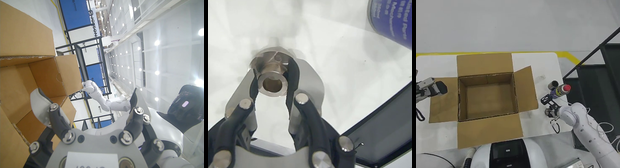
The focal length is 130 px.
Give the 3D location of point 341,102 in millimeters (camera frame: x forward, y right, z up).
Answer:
(193, 40, -25)

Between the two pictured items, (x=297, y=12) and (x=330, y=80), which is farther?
(x=330, y=80)

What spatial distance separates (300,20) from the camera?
11.7cm

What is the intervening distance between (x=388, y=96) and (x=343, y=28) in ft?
0.404

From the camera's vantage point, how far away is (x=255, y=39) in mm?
118

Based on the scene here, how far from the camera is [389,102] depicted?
20.36 inches

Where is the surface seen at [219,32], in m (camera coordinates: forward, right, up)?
(0.105, -0.086, 0.049)

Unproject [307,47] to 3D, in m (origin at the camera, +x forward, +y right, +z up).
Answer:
(0.134, -0.003, 0.038)

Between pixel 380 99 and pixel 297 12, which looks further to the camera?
pixel 380 99

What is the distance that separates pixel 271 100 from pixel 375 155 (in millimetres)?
755

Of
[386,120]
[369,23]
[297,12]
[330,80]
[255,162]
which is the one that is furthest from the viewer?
[386,120]

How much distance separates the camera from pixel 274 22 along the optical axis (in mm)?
112

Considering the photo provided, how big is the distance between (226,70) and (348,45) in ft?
0.446

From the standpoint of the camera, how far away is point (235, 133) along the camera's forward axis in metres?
0.066

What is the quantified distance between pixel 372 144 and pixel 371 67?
2.050 ft

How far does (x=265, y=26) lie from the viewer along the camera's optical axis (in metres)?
0.113

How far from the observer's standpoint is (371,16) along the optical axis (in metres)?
0.124

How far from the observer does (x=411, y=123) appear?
25.06 inches

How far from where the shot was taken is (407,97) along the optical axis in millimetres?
523

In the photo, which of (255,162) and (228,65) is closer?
(255,162)

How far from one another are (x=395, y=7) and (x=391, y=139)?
72.5 cm

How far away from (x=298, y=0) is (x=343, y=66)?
0.279 feet

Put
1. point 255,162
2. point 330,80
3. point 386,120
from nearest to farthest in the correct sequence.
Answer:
1. point 255,162
2. point 330,80
3. point 386,120
